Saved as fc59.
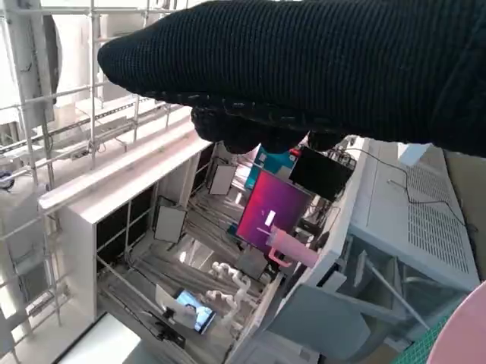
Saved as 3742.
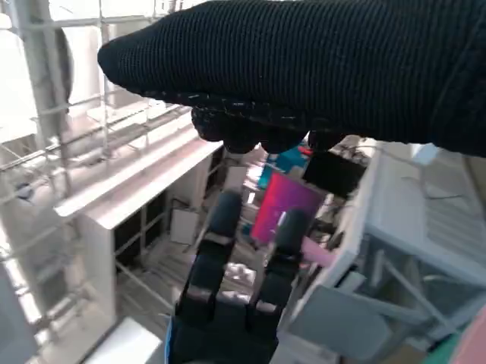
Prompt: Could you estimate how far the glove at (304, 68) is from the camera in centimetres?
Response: about 6.1 cm

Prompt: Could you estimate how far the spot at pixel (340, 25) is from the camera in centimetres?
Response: about 5.7 cm

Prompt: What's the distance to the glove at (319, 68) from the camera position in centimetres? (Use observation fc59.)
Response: about 6.3 cm

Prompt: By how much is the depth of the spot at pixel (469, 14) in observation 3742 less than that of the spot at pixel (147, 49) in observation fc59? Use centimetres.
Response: 3.0 cm

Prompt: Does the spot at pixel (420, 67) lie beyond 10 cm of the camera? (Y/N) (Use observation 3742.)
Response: N

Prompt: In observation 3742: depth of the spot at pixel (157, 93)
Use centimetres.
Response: about 7.7 cm

